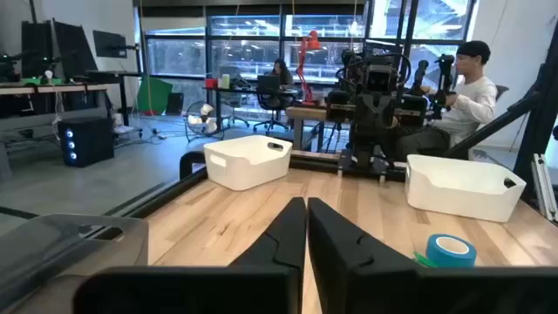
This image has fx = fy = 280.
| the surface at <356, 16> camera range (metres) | 4.07 |
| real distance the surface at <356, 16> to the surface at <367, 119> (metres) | 4.17 |
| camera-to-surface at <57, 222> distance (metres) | 0.33 |
